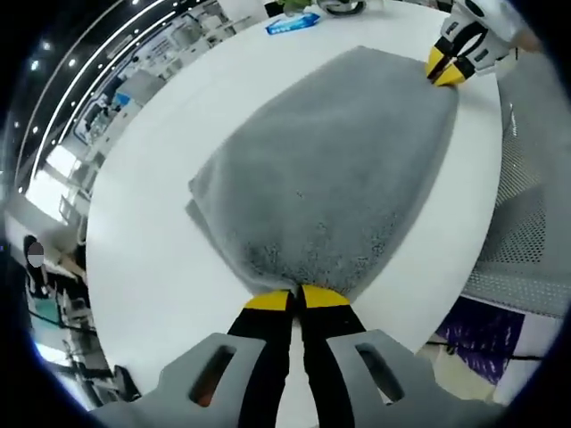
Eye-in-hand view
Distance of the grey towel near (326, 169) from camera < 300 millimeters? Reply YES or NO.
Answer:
YES.
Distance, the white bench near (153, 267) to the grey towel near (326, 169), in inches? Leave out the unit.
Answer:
8.9
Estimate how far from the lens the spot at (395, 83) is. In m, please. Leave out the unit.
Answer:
0.164
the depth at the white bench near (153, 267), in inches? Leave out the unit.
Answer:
7.0
